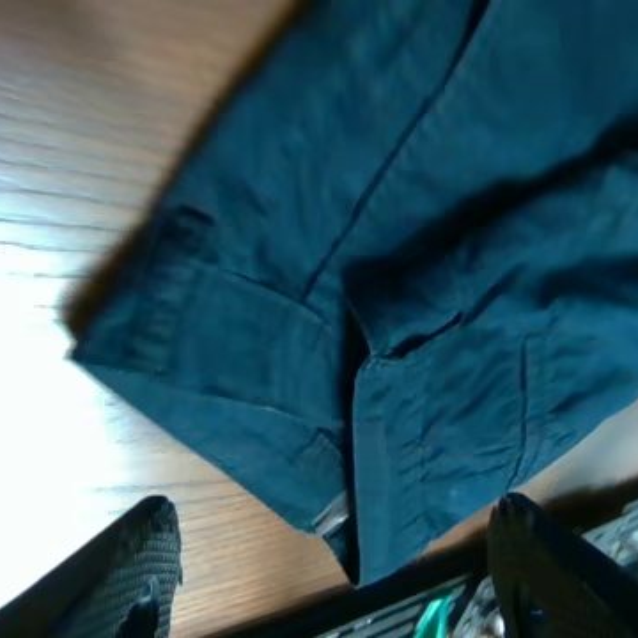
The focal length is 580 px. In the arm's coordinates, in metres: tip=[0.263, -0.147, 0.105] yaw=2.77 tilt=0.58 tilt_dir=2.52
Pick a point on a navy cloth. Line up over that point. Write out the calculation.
Navy cloth: pixel (521, 202)
Going straight down, the gripper lands at: (131, 247)
Error right in the picture ≈ 0.156 m
Error up in the picture ≈ -0.013 m, after correcting for the viewing angle (in raw pixels, the point is above the landing spot)
Picture right, in the arm's axes = (cos(yaw), sin(yaw)) = (cos(2.77), sin(2.77)) = (-0.932, 0.363)
Picture up, in the arm's axes = (-sin(yaw), cos(yaw)) = (-0.363, -0.932)
Move = error right × picture right + error up × picture up = 0.156 × (-0.932, 0.363) + (-0.013) × (-0.363, -0.932) = (-0.141, 0.069) m
Goal = tip + move = (0.263, -0.147) + (-0.141, 0.069) = (0.122, -0.078) m
Distance to move = √((-0.141)² + 0.069²) = 0.157 m
Lined up before the move (within 0.02 m)? 0.157 ≥ 0.02, so no
